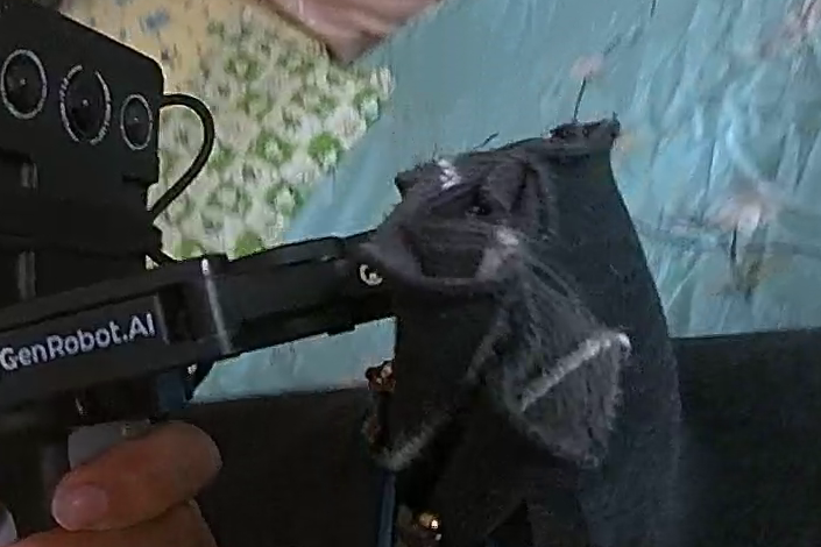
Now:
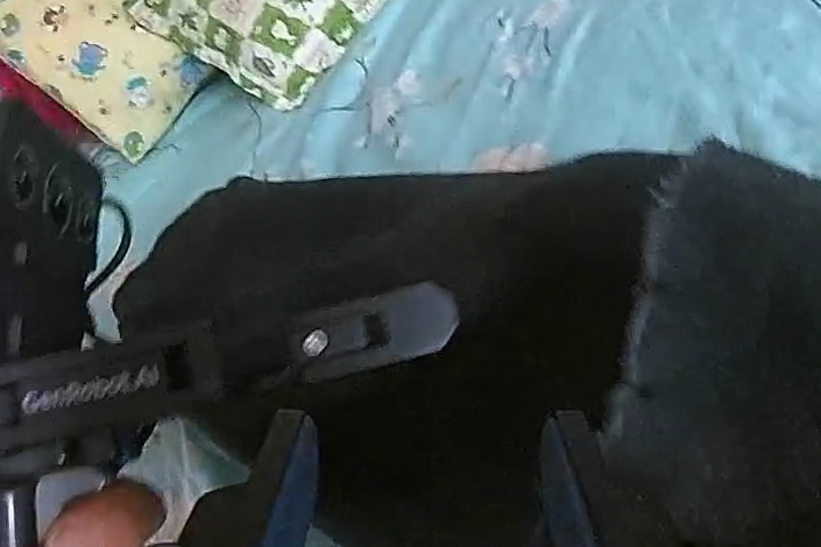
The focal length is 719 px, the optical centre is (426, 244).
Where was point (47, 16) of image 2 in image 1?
out of view
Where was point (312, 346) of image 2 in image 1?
moved
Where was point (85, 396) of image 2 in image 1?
moved
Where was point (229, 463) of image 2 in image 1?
out of view
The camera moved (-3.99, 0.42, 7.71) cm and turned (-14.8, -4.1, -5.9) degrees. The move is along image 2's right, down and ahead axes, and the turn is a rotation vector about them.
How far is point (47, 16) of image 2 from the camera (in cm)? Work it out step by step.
Match in image 1: out of view, so can't triangulate
Depth by eye ≈ 62.6 cm
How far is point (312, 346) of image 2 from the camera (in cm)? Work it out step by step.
Match in image 1: it moved, so can't triangulate
Depth by eye ≈ 18.2 cm
